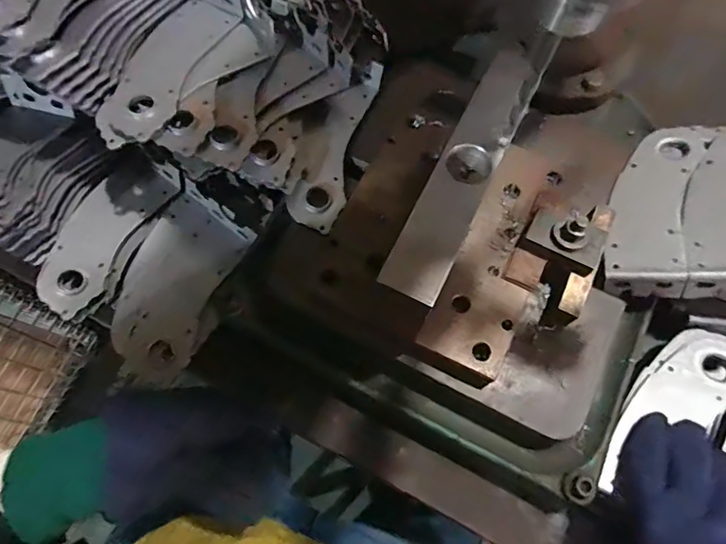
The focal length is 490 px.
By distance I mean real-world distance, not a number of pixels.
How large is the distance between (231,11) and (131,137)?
0.552ft

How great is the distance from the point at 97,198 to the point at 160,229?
0.07 m

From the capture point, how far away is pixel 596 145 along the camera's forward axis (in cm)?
50.2

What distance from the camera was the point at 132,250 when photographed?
19.14 inches

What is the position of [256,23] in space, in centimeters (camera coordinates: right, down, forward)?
(-9.9, -22.9, 45.7)

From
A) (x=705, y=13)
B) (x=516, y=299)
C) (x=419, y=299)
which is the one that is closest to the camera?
(x=419, y=299)

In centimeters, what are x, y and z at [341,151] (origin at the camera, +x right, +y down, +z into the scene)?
(-2.2, -11.7, 48.4)

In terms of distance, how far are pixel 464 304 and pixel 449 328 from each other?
24 millimetres

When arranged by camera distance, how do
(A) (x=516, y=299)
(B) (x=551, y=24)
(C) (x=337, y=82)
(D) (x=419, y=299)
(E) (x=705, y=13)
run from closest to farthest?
(B) (x=551, y=24)
(D) (x=419, y=299)
(A) (x=516, y=299)
(C) (x=337, y=82)
(E) (x=705, y=13)

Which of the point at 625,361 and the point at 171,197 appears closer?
the point at 625,361

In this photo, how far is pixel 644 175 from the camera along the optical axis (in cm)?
47.7

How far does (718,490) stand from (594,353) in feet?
0.41

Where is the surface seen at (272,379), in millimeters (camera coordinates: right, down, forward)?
(-82, 97, 443)

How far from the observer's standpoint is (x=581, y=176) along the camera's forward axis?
1.560 feet

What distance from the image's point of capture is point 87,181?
0.49 m

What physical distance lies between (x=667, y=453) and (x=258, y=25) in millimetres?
501

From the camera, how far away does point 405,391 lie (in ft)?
1.48

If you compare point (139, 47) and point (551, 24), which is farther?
point (139, 47)

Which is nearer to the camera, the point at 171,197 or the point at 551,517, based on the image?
the point at 551,517

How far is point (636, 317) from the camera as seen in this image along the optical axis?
46.6 centimetres

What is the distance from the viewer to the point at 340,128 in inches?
19.23

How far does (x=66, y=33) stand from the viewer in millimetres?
398

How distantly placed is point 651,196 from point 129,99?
472mm
